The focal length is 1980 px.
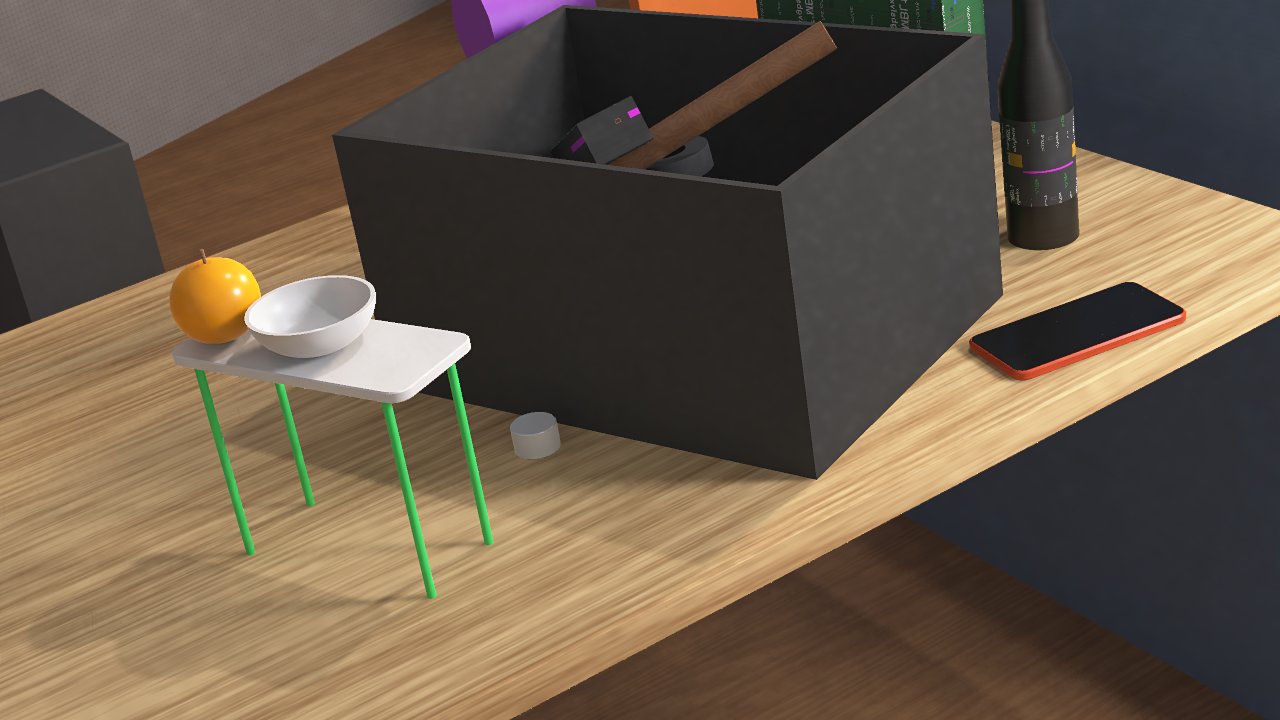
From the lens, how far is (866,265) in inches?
54.99

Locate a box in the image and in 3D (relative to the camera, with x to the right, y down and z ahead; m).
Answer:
(605, 135), at (-0.026, -0.170, 1.500)

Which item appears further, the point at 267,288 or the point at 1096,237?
the point at 267,288

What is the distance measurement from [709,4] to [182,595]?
262.9 cm

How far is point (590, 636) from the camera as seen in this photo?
1260mm

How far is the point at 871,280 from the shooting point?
1.406 meters

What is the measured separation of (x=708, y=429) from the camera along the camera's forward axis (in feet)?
4.672

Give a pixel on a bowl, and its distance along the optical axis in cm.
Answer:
(310,314), 134.2 cm

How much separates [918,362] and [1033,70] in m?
0.276

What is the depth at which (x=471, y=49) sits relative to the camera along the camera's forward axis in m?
1.796

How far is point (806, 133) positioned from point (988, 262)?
186 mm

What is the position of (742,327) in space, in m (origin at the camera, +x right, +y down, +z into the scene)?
(0.070, -0.022, 1.360)

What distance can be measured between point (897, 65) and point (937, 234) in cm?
15.0

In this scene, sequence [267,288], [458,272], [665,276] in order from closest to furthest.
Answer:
[665,276]
[458,272]
[267,288]

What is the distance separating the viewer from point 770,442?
139.5 centimetres

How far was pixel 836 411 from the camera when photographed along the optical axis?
4.574 ft

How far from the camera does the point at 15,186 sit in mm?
2626

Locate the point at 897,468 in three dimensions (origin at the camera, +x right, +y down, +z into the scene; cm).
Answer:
(18.0, 7.6, 138.4)

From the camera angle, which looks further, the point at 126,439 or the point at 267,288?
the point at 267,288
